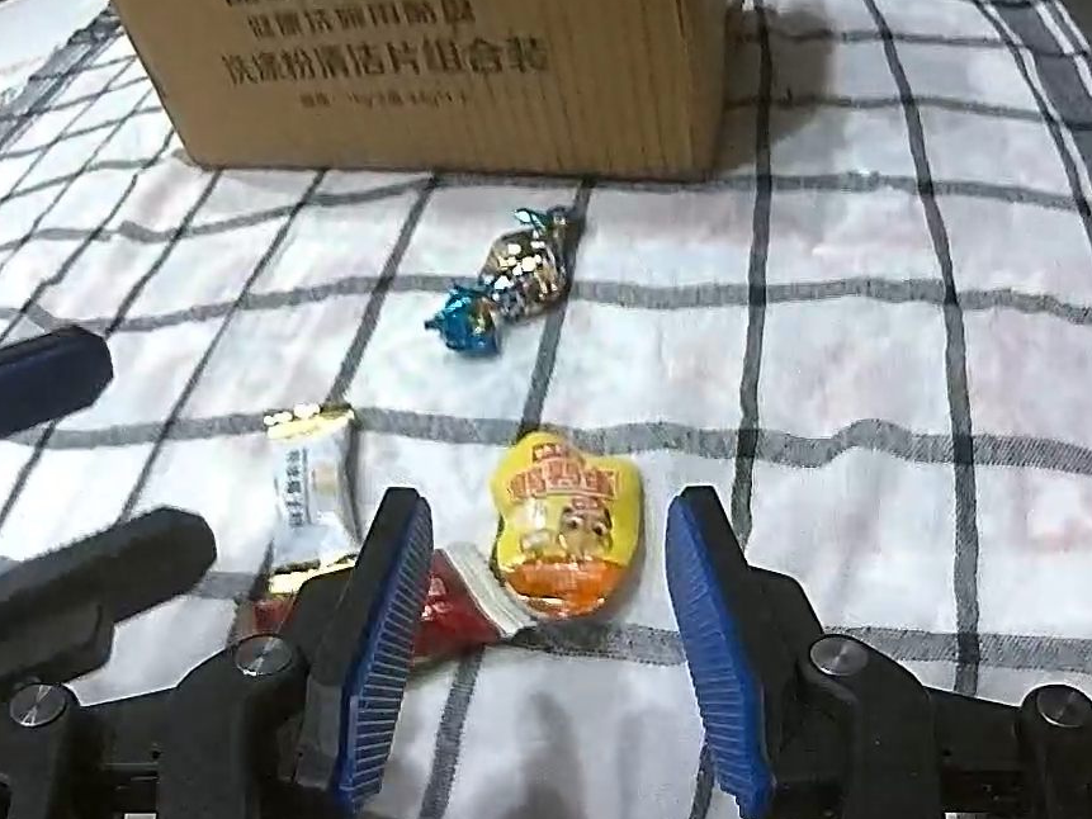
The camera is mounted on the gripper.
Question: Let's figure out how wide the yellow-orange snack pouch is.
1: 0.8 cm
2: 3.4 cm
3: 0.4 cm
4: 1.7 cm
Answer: 2: 3.4 cm

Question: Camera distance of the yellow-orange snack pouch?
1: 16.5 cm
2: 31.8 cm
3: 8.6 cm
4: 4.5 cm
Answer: 1: 16.5 cm

